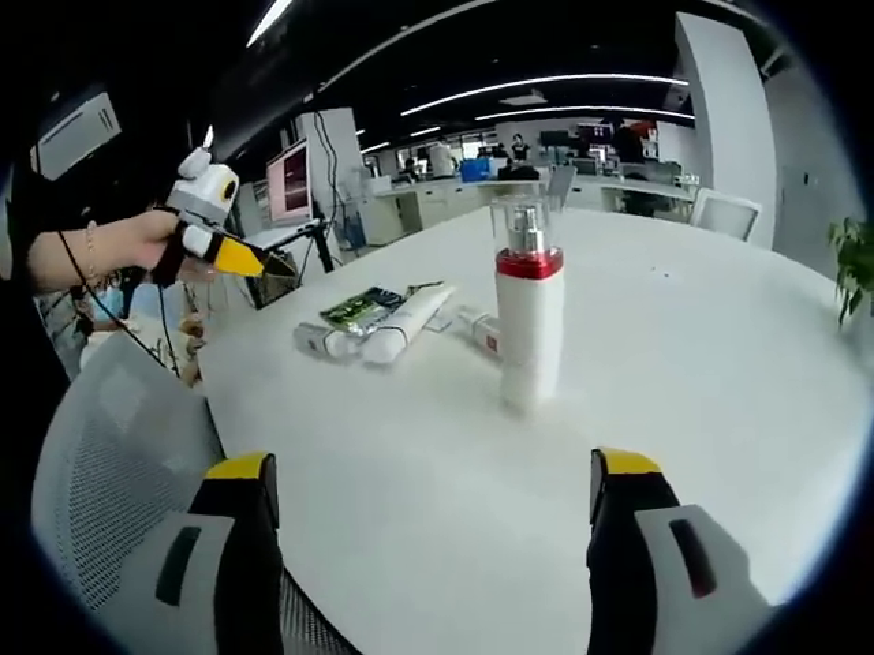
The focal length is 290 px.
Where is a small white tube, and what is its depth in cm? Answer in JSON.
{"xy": [404, 324], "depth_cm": 33.8}
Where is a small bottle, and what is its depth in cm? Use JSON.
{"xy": [529, 262], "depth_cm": 16.2}
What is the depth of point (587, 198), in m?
1.894
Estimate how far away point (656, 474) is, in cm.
6.4
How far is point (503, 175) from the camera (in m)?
2.487
